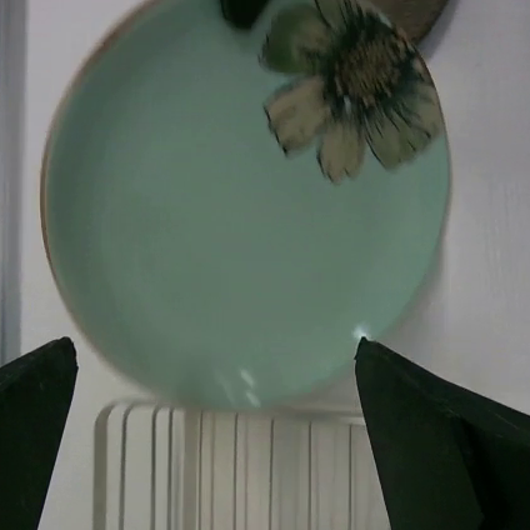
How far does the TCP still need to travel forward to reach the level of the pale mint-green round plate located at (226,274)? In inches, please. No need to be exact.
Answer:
3 in
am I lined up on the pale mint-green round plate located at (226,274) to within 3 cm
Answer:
no
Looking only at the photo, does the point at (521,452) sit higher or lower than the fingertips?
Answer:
lower
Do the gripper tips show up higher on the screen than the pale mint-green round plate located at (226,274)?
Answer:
no
